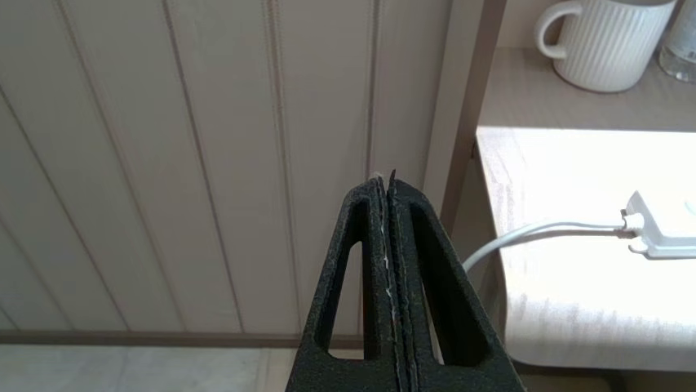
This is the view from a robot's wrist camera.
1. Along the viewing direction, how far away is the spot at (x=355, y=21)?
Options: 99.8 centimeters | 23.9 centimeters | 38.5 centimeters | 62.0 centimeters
62.0 centimeters
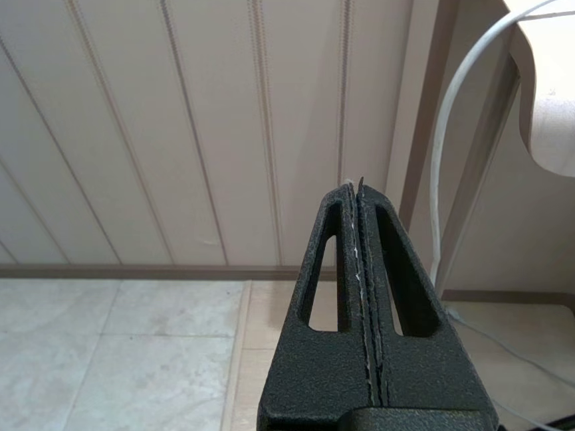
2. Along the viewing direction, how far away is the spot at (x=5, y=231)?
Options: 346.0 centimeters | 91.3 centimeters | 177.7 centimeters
91.3 centimeters
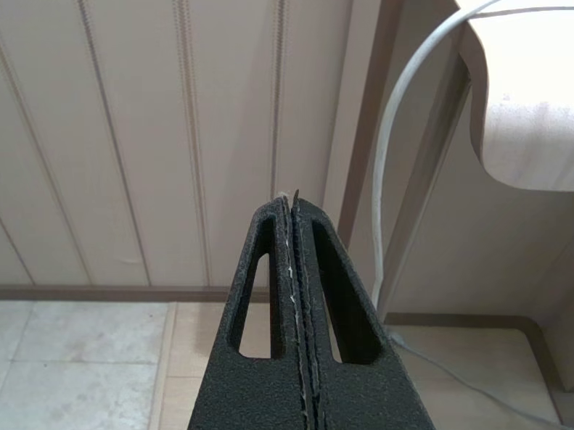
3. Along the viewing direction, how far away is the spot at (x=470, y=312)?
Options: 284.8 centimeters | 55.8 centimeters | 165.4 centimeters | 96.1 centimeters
96.1 centimeters
